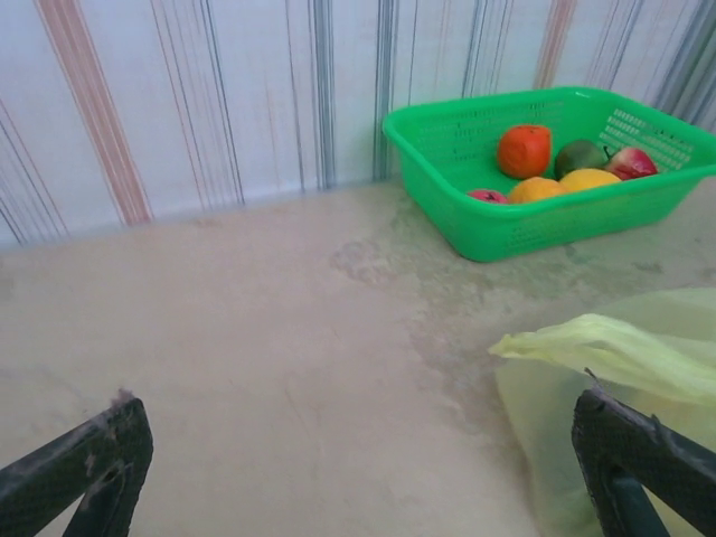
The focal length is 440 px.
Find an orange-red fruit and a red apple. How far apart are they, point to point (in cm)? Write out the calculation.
Orange-red fruit: pixel (526, 144), depth ≈ 58.3 cm
Red apple: pixel (630, 162), depth ≈ 55.9 cm
Gap across the image ≈ 12.9 cm
Depth gap = 58.3 − 55.9 = 2.4 cm
Distance = √(gap across the image² + depth gap²) = √(12.9² + 2.4²) = 13.1 cm
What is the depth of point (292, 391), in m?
0.360
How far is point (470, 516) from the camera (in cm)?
28.9
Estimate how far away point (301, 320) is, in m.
0.418
